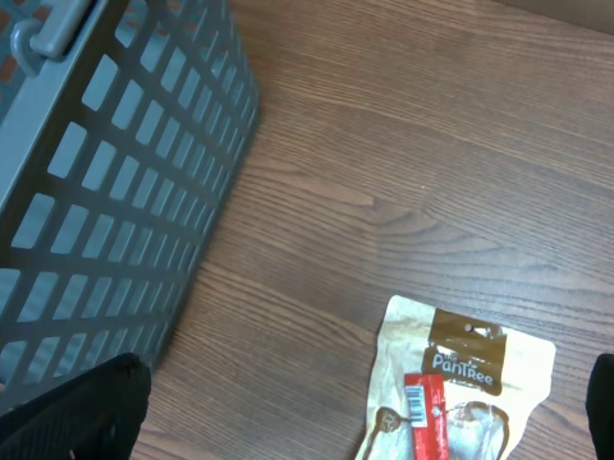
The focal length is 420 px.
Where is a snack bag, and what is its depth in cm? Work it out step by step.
Location: (463, 369)
Endpoints: (371, 376), (534, 407)
Size in pixels = √((534 − 371)² + (407 − 376)²) = 166 px
Physical size ≈ 14.5 cm
Distance = focal length × physical size / size in pixels = 420 × 14.5 / 166 = 36.7 cm
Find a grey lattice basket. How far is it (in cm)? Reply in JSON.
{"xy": [85, 216], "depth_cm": 21.6}
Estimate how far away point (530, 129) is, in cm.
42.0
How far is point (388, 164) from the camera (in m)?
0.425
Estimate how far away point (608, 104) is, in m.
0.420
